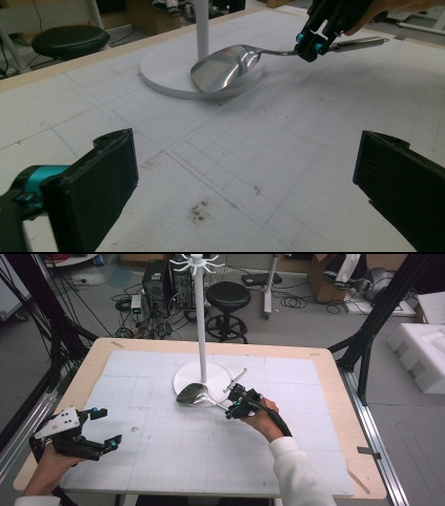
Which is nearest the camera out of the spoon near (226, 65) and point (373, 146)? Point (373, 146)
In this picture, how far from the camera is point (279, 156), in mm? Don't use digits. Two hundred forty millimetres
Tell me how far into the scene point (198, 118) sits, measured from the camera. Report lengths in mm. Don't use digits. Two hundred eighty-four millimetres
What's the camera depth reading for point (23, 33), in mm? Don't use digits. One thousand six hundred sixty-three millimetres
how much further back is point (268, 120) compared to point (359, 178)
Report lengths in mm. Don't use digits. One hundred ninety-three millimetres
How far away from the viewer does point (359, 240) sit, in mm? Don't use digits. One hundred seventy-four millimetres
